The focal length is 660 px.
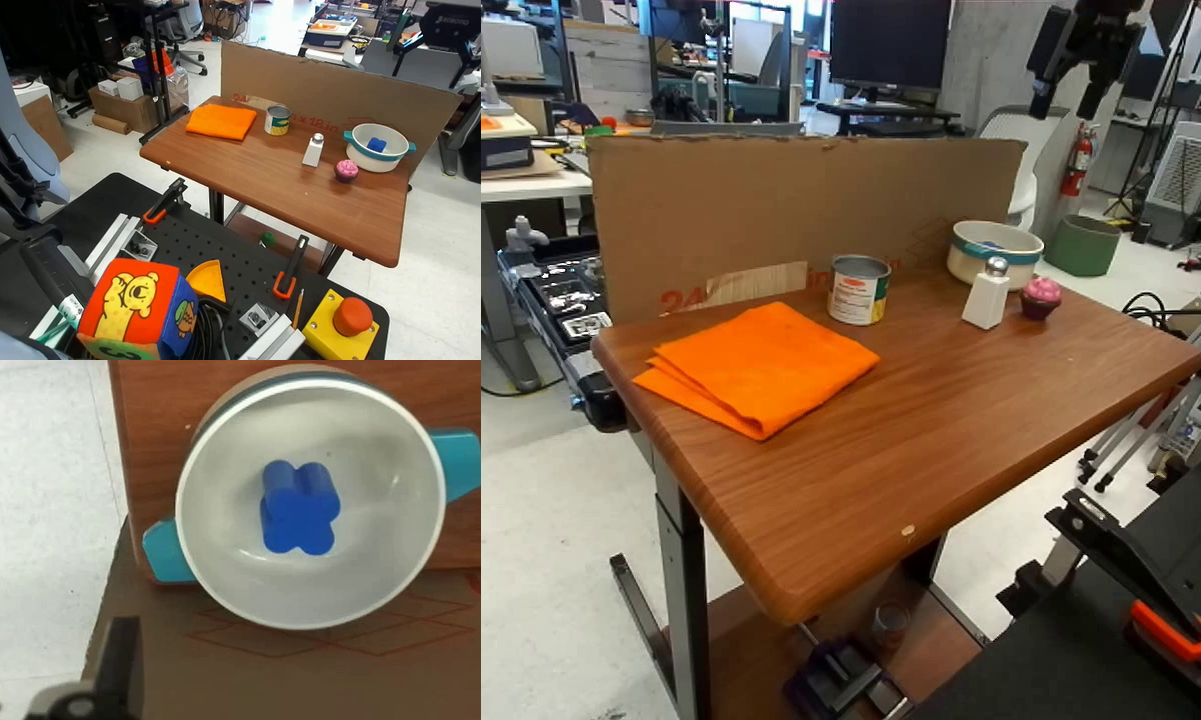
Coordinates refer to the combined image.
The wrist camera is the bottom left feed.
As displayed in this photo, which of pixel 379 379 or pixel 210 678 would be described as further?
pixel 379 379

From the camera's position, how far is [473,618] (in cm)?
35.8

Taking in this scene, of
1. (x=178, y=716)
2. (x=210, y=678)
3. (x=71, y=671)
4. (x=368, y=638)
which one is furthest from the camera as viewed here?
(x=71, y=671)

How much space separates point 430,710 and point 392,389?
0.164 m

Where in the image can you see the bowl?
(382, 527)

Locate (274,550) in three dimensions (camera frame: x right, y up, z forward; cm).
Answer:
(1.7, -0.6, 34.1)

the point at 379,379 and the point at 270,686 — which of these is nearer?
the point at 270,686

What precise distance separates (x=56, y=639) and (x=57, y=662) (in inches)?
2.20

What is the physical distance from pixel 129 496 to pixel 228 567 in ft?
0.238

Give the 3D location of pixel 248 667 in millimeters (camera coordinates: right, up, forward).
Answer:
(4, -63, 325)

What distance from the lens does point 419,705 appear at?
11.44 inches

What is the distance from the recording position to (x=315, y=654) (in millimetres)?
333

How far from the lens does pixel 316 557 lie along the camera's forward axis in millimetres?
367

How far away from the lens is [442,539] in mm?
385

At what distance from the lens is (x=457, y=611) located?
36.7 cm

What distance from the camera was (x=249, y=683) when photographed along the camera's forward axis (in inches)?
12.28

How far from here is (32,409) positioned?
3.552 feet

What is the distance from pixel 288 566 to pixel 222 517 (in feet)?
0.147
